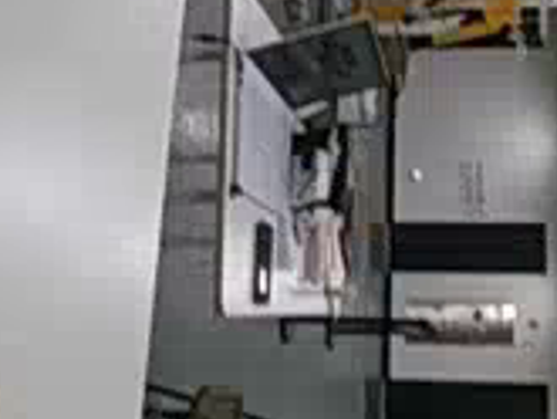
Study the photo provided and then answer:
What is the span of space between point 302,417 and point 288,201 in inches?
169.62

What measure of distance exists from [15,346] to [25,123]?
0.148 meters

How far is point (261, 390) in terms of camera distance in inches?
180.71

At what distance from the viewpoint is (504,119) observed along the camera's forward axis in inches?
370.54

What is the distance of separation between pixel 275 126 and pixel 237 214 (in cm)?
28.0

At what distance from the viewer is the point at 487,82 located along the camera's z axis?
944.4 cm

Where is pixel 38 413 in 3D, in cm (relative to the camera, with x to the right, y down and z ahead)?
(-16.2, 14.0, 53.0)

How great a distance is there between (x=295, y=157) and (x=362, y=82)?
0.226 m

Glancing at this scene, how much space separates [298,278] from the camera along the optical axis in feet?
5.598

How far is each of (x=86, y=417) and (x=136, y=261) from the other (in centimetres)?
13.6

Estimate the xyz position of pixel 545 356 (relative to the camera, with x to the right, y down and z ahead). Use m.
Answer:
(3.495, 1.930, 9.278)

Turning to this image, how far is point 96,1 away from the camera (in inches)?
23.61

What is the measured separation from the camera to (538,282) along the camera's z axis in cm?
933.2

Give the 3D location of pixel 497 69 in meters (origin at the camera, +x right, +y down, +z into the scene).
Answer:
(2.913, -1.864, 9.403)

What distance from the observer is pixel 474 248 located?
31.287 feet

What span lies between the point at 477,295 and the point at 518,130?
2.265 metres

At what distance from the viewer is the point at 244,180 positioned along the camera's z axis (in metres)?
1.299

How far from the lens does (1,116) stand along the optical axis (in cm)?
49.4
